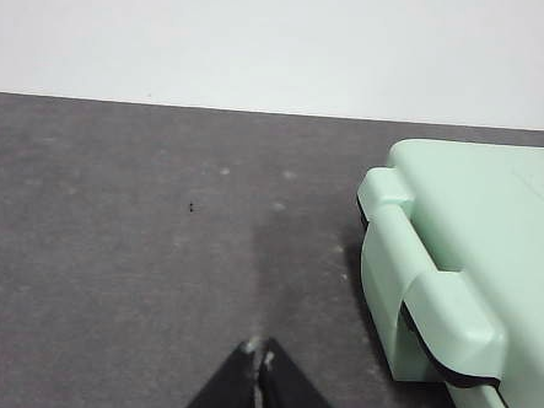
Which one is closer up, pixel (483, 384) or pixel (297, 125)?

It looks like pixel (483, 384) is nearer.

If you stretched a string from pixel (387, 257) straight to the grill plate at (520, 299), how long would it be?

Straight line: 8.0 centimetres.

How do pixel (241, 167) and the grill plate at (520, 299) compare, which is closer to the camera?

The grill plate at (520, 299) is closer to the camera.

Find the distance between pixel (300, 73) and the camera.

Maybe 70.8 centimetres.

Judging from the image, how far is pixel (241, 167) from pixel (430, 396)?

31.0 centimetres

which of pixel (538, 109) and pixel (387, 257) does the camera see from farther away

I think pixel (538, 109).

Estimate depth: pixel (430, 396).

That's 30.0 centimetres.

